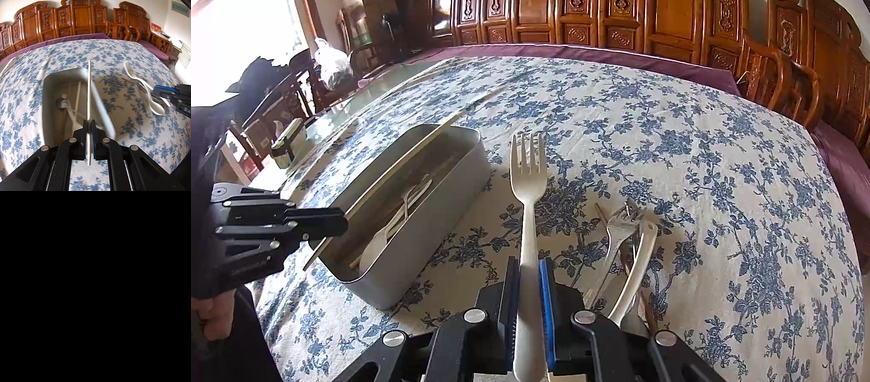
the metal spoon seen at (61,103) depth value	22.4 cm.
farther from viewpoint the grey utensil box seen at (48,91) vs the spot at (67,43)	The spot at (67,43).
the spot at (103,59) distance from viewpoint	38.0 cm.
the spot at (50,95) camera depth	23.4 cm.
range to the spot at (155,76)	34.5 cm.
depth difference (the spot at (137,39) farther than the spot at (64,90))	44.1 cm.
